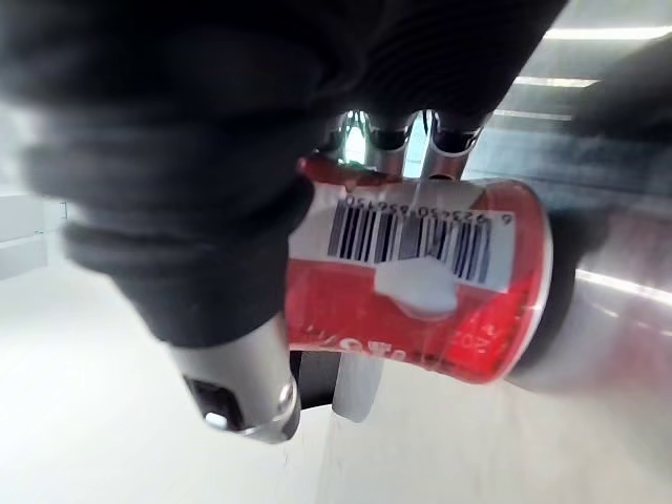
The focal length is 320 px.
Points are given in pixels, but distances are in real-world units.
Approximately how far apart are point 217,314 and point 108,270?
0.02m

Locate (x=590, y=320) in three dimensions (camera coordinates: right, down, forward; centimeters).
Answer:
(7.7, 1.6, 9.4)

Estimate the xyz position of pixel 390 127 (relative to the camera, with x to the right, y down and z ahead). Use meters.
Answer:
(0.025, -0.056, 0.129)

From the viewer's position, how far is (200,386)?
0.272 ft

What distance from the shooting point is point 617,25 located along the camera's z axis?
3.60 inches

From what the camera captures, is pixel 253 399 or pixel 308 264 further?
pixel 308 264

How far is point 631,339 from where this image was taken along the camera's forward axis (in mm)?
83

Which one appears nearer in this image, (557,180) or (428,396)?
(557,180)

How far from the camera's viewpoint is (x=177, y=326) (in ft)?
0.22

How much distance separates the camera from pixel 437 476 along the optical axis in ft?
0.51

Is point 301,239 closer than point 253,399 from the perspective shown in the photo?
No

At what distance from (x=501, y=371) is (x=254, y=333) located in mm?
97

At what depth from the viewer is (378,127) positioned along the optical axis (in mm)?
134

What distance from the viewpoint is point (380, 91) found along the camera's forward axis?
3.29 inches

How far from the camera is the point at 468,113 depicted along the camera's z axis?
0.11 m

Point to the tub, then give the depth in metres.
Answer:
(420,277), 0.130 metres
